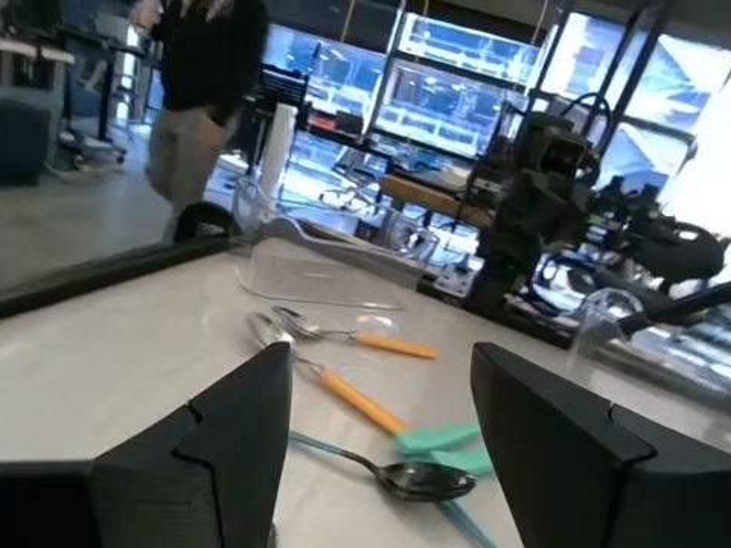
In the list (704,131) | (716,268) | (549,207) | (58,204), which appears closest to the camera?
(549,207)

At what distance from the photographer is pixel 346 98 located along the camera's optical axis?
4.438 meters

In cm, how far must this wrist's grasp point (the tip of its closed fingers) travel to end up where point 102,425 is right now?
27.0

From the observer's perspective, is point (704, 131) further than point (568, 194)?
Yes

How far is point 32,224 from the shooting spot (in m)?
2.494

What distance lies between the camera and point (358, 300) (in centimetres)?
64.3

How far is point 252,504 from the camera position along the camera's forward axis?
73 millimetres

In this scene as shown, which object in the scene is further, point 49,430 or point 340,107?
point 340,107

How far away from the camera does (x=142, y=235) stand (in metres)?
2.812

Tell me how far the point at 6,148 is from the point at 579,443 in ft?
11.518

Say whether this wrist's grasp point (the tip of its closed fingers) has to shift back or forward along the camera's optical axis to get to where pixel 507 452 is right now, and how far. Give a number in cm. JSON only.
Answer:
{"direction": "back", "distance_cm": 2.0}

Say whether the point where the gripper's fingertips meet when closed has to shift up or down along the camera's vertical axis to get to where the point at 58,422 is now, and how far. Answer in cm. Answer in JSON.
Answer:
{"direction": "down", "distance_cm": 7.3}

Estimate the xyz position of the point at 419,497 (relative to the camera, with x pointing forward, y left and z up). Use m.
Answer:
(0.322, -0.035, -0.146)

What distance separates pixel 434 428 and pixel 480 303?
0.345 m

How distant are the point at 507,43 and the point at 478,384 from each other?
469.3 centimetres

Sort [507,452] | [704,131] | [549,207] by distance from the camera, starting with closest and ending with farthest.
[507,452], [549,207], [704,131]

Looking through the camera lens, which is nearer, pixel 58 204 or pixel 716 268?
pixel 716 268

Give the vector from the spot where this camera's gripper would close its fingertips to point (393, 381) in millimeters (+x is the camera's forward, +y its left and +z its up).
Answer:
(372, -23, -84)

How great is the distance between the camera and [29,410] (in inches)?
11.57

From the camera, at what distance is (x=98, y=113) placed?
13.165ft

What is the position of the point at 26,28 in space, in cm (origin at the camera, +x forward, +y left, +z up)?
(316.8, 228.0, 165.7)

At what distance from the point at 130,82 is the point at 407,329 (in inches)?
199.36

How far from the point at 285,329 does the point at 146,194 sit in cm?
348.6

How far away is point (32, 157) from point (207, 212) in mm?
2960

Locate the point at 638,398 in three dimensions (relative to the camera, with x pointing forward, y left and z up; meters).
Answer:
(0.624, -0.337, -0.154)

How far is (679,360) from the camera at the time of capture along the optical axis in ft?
2.436

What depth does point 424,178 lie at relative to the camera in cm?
227.6
